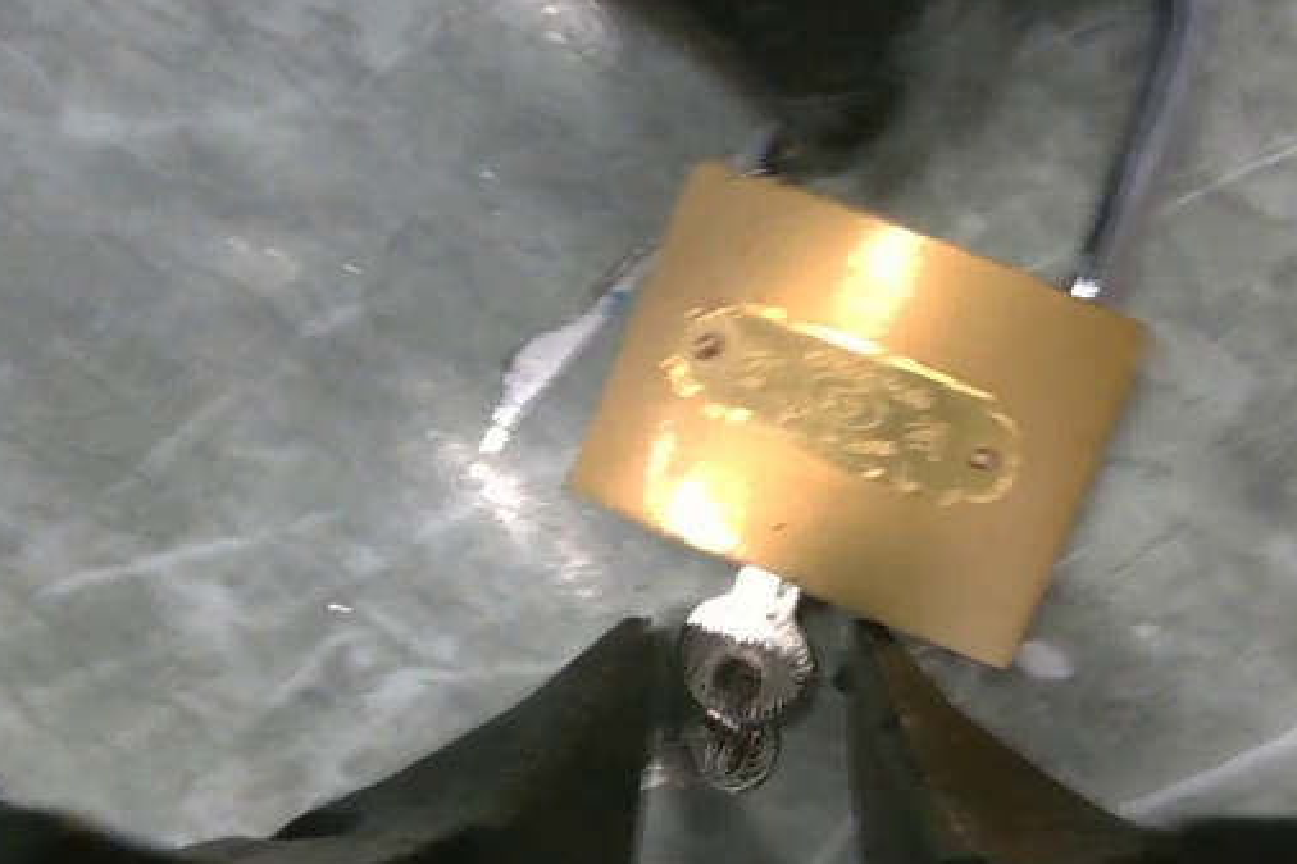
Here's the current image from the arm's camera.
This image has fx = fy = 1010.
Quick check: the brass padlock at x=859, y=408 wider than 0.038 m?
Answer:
yes
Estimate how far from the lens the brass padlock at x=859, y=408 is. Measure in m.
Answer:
about 0.134 m
